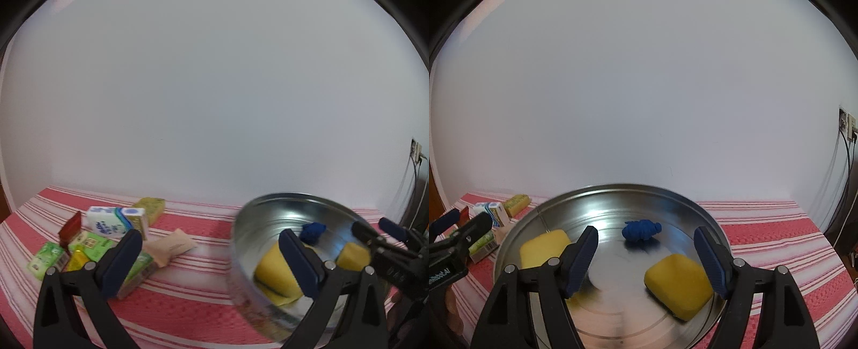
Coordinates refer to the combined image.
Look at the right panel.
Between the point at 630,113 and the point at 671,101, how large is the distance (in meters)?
0.075

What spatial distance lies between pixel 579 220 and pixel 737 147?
324mm

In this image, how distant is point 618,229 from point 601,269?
74mm

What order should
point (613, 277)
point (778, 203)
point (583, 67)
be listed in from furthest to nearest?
point (778, 203), point (583, 67), point (613, 277)

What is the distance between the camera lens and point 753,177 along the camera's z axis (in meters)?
0.319

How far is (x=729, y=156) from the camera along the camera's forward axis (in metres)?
0.304

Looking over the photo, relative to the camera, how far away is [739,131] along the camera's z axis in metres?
0.279

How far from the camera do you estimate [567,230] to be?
0.783 feet

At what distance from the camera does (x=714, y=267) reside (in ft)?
0.246

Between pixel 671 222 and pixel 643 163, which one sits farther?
pixel 643 163

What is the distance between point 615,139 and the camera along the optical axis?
0.301 metres

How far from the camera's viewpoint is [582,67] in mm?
239

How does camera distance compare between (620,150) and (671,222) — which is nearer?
(671,222)

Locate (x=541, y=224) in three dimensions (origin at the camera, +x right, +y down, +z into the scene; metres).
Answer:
(-0.163, 0.067, 0.215)

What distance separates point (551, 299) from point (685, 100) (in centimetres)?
30.8

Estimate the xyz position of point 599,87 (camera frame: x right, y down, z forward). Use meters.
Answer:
(-0.086, -0.171, 0.258)

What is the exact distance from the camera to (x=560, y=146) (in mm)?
309
